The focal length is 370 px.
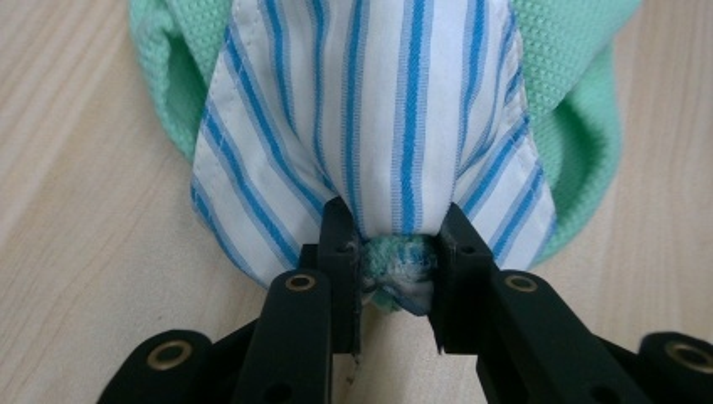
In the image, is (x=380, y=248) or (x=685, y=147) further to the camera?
(x=685, y=147)

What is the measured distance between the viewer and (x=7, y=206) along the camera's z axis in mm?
110

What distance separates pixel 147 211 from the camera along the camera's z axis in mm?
114

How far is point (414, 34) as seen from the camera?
2.91 inches

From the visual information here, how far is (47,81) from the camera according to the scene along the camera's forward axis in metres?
0.119

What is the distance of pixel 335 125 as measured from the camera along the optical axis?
0.270ft

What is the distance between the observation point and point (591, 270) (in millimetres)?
127

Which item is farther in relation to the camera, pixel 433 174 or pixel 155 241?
pixel 155 241

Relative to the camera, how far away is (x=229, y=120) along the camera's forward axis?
0.097 m

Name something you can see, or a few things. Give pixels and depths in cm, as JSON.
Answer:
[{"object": "mint knit cloth", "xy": [589, 118], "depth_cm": 13.0}, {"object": "striped cloth", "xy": [379, 110], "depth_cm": 7.7}]

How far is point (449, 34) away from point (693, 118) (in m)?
0.134

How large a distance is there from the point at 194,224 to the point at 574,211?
4.93 inches

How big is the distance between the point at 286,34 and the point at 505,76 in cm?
5.7

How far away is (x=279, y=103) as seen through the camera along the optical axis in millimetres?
93

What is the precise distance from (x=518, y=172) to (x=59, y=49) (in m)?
0.152

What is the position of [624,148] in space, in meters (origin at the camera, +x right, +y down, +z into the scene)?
(0.103, -0.020, 0.139)

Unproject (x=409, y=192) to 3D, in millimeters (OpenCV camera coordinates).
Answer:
(12, -2, 80)

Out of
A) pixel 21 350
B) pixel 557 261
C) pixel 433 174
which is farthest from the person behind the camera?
pixel 557 261
